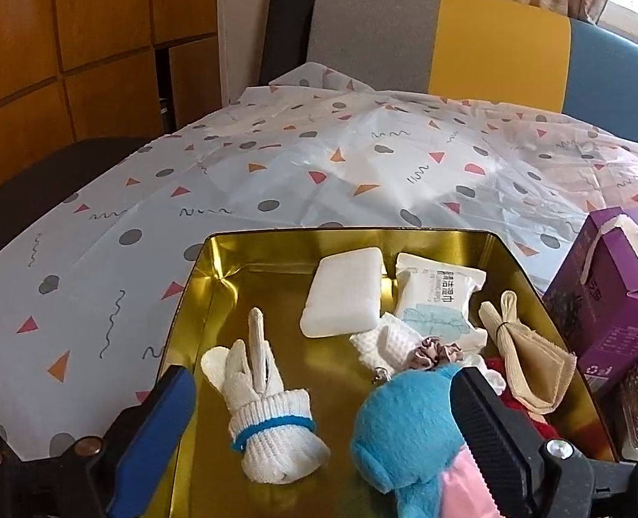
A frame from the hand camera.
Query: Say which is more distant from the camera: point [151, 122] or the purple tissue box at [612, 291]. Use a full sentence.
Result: Between point [151, 122] and the purple tissue box at [612, 291], the more distant from the lens is point [151, 122].
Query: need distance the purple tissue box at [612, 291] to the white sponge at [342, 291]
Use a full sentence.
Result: The segment joining the purple tissue box at [612, 291] and the white sponge at [342, 291] has a length of 20.6 centimetres.
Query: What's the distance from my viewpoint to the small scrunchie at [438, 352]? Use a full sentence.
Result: The z-distance from the camera to the small scrunchie at [438, 352] is 23.2 centimetres.
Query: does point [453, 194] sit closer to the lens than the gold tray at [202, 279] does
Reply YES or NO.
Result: NO
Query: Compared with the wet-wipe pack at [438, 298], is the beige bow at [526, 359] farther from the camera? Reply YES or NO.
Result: NO
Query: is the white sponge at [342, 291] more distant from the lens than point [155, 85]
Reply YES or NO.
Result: NO
